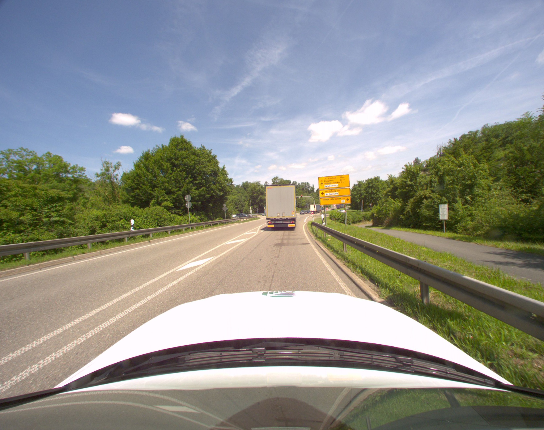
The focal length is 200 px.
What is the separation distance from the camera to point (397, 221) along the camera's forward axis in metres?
21.8

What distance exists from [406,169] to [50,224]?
86.9 ft

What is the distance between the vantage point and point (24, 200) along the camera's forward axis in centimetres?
908

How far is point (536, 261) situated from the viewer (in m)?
5.25

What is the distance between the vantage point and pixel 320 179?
2043cm

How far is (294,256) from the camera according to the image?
7.18m

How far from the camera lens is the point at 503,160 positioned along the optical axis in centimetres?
3198

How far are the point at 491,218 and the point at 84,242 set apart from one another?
18885mm

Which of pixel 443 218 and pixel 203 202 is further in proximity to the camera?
pixel 203 202

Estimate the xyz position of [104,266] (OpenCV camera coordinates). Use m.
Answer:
(-5.28, 1.59, 6.27)

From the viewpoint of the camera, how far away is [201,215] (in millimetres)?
25099

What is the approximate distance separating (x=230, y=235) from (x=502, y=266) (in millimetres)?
13145

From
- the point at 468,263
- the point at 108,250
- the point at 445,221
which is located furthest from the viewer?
the point at 445,221

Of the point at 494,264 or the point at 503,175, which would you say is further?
the point at 503,175

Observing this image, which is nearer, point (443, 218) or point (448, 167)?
point (443, 218)

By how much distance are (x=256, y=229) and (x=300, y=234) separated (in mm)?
6146

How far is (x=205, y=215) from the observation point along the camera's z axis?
26409 millimetres

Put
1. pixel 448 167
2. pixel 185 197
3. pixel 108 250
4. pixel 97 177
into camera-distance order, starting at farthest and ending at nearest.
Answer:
pixel 97 177, pixel 185 197, pixel 448 167, pixel 108 250

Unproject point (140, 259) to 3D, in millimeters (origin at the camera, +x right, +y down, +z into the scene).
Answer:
(-4692, 1578, 7075)

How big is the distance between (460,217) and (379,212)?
17748mm

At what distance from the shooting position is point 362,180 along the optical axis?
262ft

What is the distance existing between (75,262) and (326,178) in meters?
18.6

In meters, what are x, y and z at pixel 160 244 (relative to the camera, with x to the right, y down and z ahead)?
(-5.99, 1.59, 10.58)
